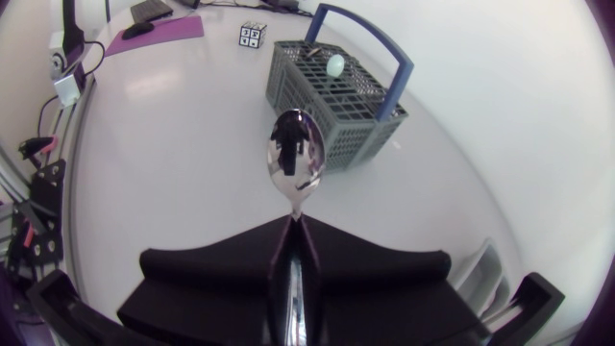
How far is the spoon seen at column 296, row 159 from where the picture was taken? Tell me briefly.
9.2 centimeters, roughly.
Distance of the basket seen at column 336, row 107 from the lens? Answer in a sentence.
I'd say 26.7 centimeters.
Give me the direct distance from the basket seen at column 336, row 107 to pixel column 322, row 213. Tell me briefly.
About 14.9 centimeters.
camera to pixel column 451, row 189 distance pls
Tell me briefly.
Around 41.2 centimeters.
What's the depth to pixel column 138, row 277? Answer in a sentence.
The camera is 18.4 centimeters from pixel column 138, row 277.
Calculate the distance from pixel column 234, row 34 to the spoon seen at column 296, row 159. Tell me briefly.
Close to 68.3 centimeters.
